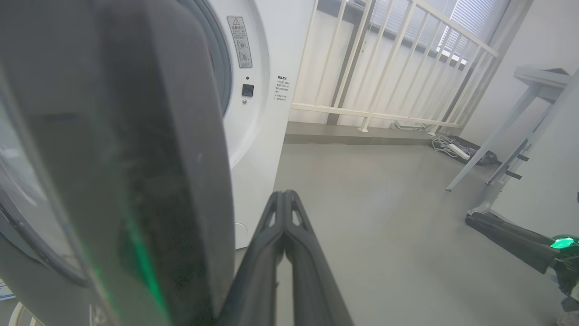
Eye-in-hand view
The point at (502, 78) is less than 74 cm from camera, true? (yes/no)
no
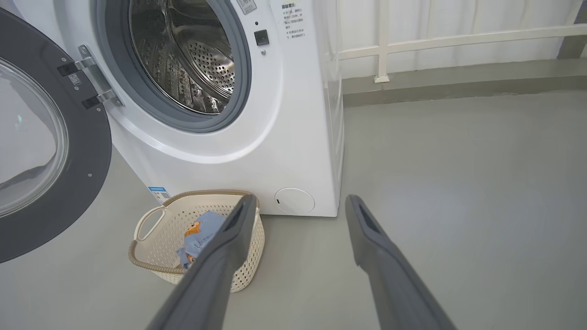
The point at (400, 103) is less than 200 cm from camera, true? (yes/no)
yes
